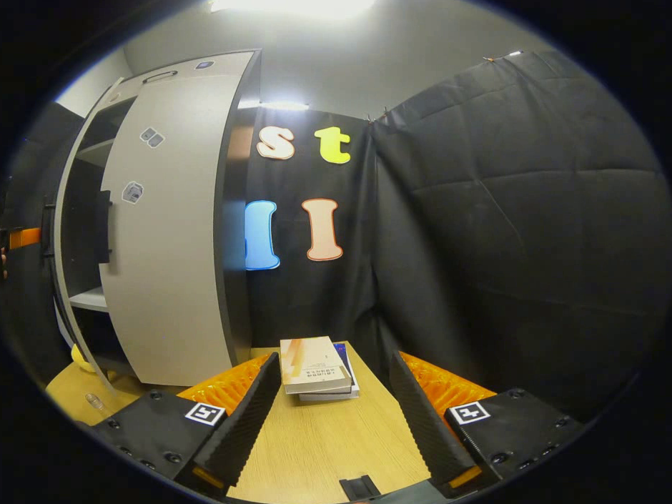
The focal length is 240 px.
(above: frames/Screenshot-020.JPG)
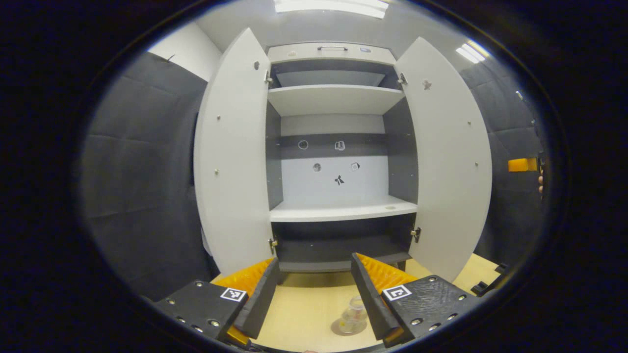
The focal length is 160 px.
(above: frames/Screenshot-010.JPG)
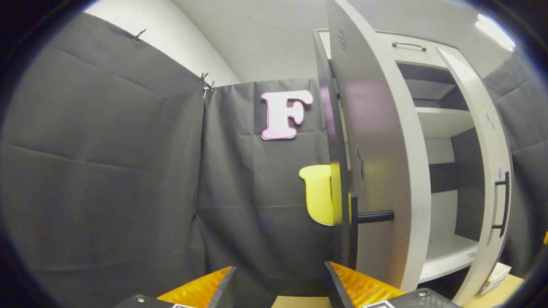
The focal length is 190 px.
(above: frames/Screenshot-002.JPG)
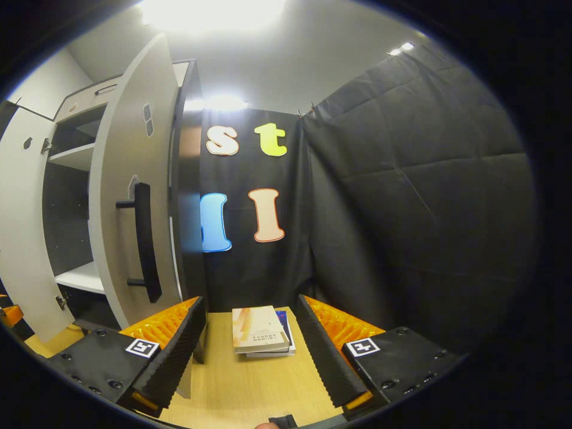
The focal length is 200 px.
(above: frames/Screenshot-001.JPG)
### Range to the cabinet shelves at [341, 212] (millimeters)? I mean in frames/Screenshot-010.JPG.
~475 mm

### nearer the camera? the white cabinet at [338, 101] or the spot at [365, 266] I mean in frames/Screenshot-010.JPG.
the spot at [365, 266]

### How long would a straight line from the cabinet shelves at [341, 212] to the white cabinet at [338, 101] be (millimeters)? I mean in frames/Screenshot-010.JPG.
~476 mm

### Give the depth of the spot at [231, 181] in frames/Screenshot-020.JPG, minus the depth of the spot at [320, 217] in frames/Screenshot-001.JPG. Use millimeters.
-572 mm

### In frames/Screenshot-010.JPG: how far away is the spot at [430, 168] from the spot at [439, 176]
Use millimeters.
~50 mm

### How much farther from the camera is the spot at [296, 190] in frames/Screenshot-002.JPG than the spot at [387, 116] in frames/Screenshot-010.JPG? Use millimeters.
204 mm

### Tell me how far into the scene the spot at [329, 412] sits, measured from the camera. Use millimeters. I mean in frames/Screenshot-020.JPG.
~465 mm

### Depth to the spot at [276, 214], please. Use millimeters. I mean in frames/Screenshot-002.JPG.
~803 mm

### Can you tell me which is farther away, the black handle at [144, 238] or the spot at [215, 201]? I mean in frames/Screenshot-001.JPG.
the spot at [215, 201]

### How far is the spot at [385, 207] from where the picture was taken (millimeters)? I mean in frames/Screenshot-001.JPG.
~683 mm

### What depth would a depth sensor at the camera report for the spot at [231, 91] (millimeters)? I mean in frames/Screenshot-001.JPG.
~1084 mm

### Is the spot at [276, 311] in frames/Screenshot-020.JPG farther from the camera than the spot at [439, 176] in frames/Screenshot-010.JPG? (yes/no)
yes

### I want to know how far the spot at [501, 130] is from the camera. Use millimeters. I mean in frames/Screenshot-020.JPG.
~488 mm

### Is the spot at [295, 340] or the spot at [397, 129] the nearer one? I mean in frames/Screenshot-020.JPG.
the spot at [295, 340]

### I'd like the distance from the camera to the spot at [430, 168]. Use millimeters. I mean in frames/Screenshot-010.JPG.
~362 mm

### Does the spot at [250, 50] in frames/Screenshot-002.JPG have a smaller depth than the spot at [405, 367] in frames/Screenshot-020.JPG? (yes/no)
no

